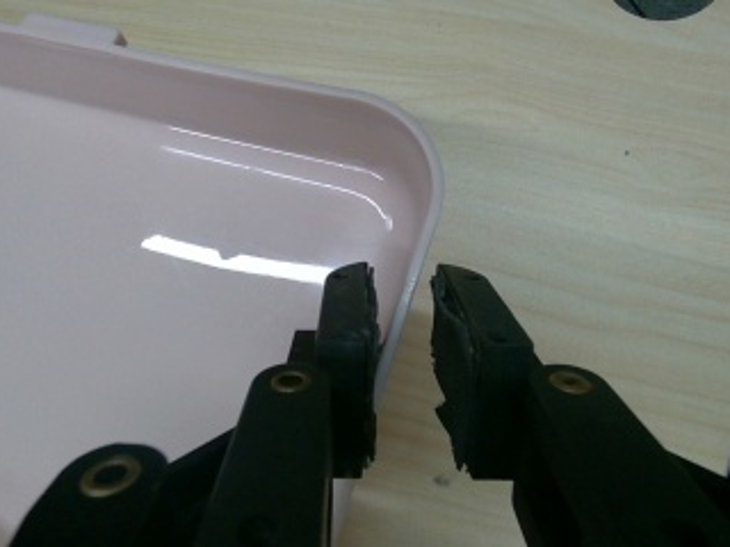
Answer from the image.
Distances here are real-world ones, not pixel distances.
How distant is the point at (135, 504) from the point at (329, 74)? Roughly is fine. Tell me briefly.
Straight line: 21 centimetres.
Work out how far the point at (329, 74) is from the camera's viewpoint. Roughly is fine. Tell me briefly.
About 23 centimetres.
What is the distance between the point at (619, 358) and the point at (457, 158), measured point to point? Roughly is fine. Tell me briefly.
Straight line: 10 centimetres.
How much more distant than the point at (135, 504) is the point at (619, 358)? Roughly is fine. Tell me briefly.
Around 14 centimetres deeper.
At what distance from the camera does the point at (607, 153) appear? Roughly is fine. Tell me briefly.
The camera is 20 centimetres from the point at (607, 153).
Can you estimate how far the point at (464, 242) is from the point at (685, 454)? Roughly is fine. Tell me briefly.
Roughly 11 centimetres.
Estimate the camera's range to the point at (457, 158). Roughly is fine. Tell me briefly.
Around 21 centimetres.
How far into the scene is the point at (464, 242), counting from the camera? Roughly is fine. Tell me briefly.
About 21 centimetres from the camera.
